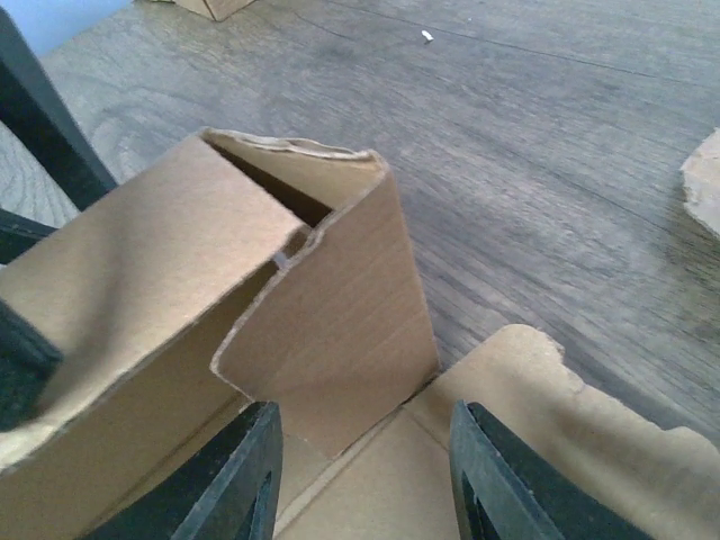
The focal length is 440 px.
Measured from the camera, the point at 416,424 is 144 mm away.
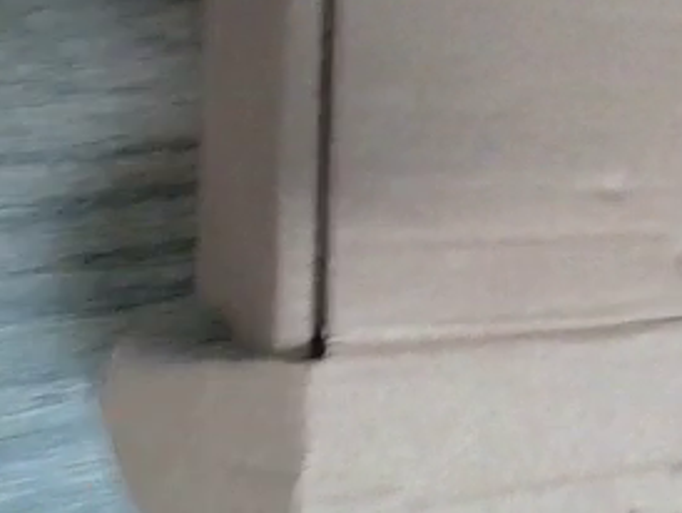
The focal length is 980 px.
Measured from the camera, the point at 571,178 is 149 mm away.
